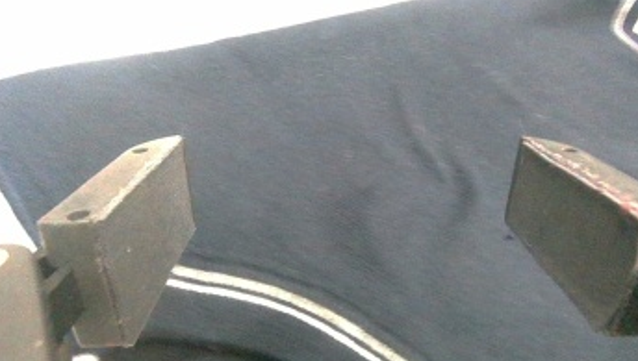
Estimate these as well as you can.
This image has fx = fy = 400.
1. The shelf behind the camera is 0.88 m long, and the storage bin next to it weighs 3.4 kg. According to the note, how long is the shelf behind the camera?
0.88 m
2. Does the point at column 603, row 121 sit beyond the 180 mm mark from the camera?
yes
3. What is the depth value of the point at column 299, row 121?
198 mm
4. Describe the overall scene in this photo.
Two angular gripper fingers reach in from the left and right sides, with an open gap between them. Below them, a dark navy cloth with pale curved lines and a few wrinkles is spread over a white surface.
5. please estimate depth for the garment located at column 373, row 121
211 mm
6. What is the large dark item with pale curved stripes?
A piece of fabric, likely clothing
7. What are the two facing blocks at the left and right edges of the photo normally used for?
Gripping and holding objects
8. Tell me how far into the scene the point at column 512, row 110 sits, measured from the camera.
245 mm
